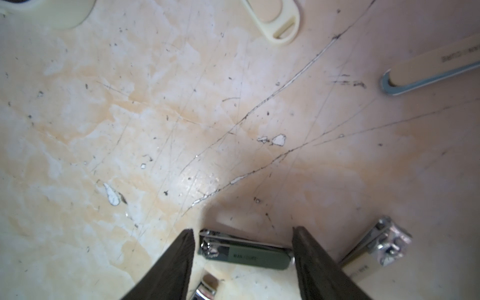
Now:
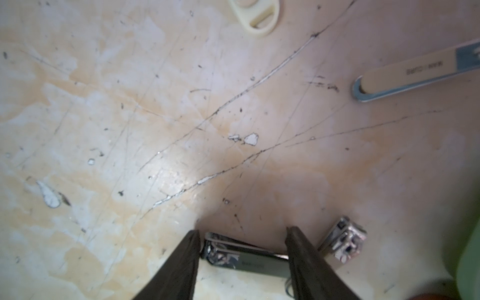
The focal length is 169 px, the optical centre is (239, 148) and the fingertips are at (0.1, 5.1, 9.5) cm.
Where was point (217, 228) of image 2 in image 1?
[249, 227]
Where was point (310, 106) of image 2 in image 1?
[336, 105]
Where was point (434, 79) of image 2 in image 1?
[478, 63]
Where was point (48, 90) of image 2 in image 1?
[114, 109]
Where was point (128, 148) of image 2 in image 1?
[172, 153]
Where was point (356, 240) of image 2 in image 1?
[398, 242]
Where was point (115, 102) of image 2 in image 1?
[162, 114]
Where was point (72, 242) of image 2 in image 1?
[127, 235]
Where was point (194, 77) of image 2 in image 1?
[225, 88]
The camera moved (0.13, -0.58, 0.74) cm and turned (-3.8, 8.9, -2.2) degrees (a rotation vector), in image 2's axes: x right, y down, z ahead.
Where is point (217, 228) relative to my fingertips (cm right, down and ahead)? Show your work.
In image 1: (249, 227)
Lens distortion: small
Corrected for the turn = (249, 227) rotated by (3.8, -8.9, 2.2) degrees = (220, 214)
Parallax in y = 214 − 228 = -14 px
Pixels from centre = 214 − 148 = 66 px
Depth = (focal length × move down − pixels from centre × move ahead) / parallax = (169 × (-0.58) − 66 × 0.74) / (-14) = (-98.02 − 48.84) / (-14) = -146.86 / (-14) = 10.5 cm
Right of the camera ≈ -1.4 cm
Down from the camera ≈ 4.7 cm
From the fingertips = (right, down, depth) − fingertips = (-1.4, 4.7, 10.5) − (0.1, 5.1, 9.5) = (-1.5, -0.4, 1.0) cm
Would closing now pinch that exact spot? maybe
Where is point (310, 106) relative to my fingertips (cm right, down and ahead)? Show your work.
In image 1: (336, 105)
Lens distortion: small
Corrected for the turn = (336, 105) rotated by (3.8, -8.9, 2.2) degrees = (307, 100)
Parallax in y = 100 − 106 = -6 px, too small to triangulate
Depth by eye ≈ 8.8 cm
Right of the camera ≈ 3.7 cm
Down from the camera ≈ -2.0 cm
From the fingertips = (right, down, depth) − fingertips = (3.7, -2.0, 8.8) − (0.1, 5.1, 9.5) = (3.6, -7.1, -0.7) cm
Would closing now pinch that exact spot? no
